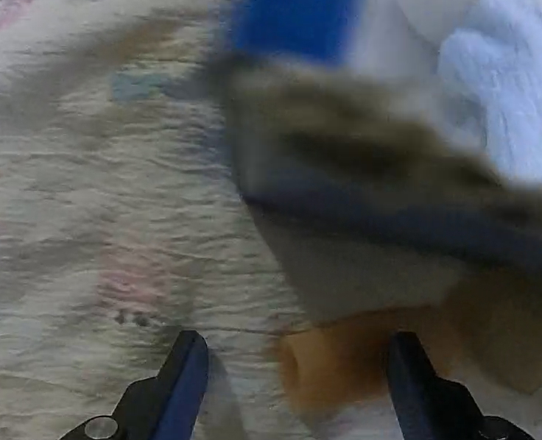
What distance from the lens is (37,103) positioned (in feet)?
0.417

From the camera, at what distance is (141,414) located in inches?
3.21

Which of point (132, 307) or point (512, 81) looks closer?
point (512, 81)

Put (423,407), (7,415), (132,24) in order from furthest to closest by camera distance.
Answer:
(132,24), (7,415), (423,407)

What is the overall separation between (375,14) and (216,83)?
5.5 cm

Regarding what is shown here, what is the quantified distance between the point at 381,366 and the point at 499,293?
0.149ft

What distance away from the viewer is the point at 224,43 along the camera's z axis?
5.32 inches

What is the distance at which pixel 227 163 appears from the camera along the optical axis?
12.9cm

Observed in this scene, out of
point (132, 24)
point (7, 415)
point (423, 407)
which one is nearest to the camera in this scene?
point (423, 407)

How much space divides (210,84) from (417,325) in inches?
3.74

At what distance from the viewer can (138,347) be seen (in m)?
0.120

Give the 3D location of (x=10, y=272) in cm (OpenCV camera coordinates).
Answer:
(-7.8, 1.6, 11.9)

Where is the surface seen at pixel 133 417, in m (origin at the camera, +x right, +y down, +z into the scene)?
(-0.027, 0.039, 0.080)

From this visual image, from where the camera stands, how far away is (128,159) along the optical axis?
128 millimetres

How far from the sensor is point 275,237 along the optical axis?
12.7cm

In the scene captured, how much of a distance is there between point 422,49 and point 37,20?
130 mm

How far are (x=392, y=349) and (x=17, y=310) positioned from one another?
10.8 centimetres

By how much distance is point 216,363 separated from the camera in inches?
4.76

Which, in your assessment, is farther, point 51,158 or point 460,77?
point 51,158

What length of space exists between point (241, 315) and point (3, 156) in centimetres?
8.9

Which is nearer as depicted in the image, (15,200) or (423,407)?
(423,407)

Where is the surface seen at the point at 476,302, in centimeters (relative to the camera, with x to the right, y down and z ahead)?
(6.3, 2.6, 12.9)

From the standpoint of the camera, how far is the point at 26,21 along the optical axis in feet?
0.432
